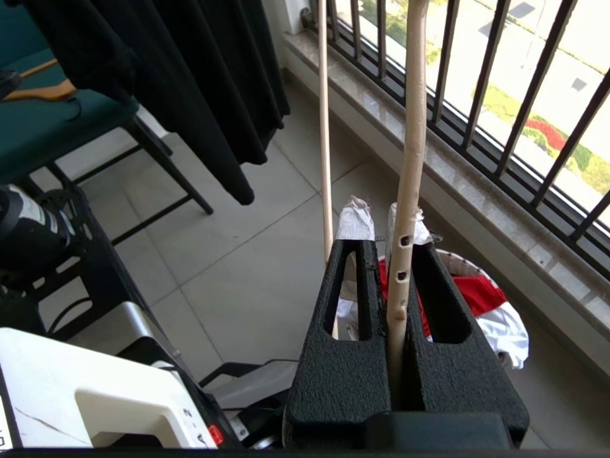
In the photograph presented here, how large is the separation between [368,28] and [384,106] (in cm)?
25.0

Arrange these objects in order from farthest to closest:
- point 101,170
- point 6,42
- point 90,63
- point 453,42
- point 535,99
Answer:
point 101,170 → point 6,42 → point 453,42 → point 535,99 → point 90,63

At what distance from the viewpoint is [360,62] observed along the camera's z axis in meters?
1.386

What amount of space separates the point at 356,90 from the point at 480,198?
0.578 metres

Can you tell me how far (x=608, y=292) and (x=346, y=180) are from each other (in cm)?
92.4

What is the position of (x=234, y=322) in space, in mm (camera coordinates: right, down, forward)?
(-231, 313, 1412)

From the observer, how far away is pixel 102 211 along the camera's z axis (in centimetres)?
175.8

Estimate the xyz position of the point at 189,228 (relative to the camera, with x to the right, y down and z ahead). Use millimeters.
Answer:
(-433, -2, 1633)

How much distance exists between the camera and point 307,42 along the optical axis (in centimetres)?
157.2

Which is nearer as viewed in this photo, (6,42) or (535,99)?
(535,99)

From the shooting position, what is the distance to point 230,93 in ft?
2.626

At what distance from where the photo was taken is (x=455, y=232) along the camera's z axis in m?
1.307

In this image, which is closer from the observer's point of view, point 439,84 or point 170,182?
point 439,84

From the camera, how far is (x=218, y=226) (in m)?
1.606

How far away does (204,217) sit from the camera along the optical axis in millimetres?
1641

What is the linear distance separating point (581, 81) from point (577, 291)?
0.497 m

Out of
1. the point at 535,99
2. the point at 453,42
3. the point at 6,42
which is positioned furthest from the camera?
the point at 6,42

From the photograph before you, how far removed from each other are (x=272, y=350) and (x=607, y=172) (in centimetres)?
103.9

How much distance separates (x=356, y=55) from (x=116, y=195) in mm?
1118

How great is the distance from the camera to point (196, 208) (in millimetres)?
1669

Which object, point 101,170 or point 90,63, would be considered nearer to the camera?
point 90,63

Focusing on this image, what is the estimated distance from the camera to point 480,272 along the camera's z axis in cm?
94.4

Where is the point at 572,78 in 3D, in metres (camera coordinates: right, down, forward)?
(0.523, -0.294, 0.755)
